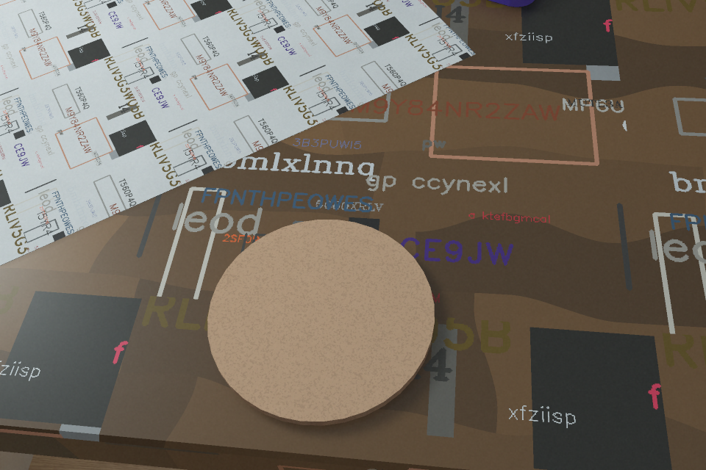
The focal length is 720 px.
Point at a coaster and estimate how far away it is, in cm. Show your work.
Location: (321, 322)
Endpoints: (207, 322), (434, 322)
Size in pixels = 434 - 207 = 227 px
Physical size: about 8.8 cm
Distance = focal length * physical size / size in pixels = 720 * 8.8 / 227 = 27.9 cm
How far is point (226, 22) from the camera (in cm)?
38.8
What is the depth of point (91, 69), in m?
0.373
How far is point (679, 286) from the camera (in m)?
0.283
